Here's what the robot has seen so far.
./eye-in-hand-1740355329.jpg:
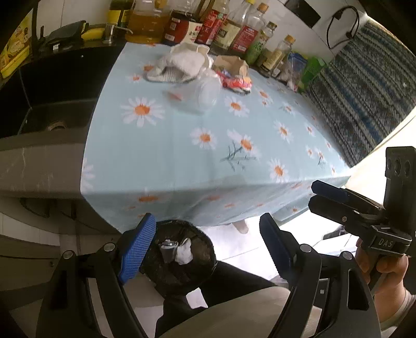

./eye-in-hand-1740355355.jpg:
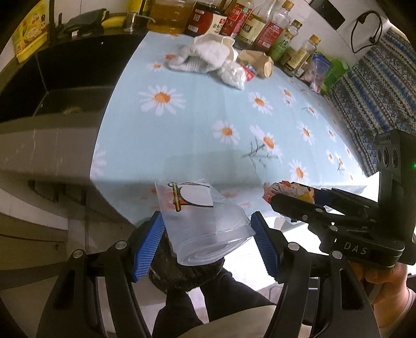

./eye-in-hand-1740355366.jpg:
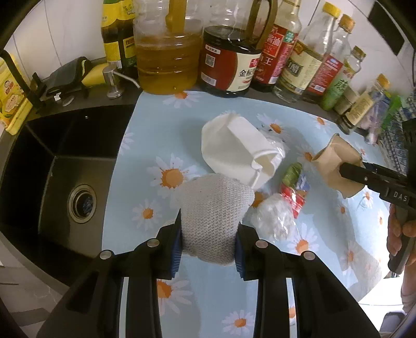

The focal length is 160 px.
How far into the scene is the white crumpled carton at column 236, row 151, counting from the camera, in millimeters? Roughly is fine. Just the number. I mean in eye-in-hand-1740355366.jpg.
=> 148
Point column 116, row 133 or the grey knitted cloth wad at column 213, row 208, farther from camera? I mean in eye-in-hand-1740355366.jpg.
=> point column 116, row 133
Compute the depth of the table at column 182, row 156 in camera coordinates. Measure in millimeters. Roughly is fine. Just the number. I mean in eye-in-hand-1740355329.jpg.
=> 202
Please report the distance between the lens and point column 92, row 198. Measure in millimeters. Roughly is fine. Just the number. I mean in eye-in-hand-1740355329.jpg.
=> 147
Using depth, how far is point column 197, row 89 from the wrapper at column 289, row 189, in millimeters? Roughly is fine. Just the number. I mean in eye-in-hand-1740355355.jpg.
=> 200
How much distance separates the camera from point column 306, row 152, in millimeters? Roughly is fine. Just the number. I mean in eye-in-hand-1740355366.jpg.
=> 240
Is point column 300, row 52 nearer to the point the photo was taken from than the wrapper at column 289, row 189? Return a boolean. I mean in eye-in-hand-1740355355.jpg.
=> false
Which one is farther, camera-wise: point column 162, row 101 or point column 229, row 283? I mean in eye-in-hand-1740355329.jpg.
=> point column 229, row 283
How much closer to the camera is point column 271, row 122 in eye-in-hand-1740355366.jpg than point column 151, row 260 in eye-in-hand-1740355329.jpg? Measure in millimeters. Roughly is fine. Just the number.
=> 218
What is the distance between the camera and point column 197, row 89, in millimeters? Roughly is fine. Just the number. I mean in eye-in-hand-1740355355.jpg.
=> 232
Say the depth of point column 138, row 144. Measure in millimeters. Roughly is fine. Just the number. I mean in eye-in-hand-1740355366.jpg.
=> 205
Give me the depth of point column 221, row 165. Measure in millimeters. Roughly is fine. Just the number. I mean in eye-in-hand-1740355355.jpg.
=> 192
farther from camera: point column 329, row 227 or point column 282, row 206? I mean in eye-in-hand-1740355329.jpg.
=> point column 329, row 227
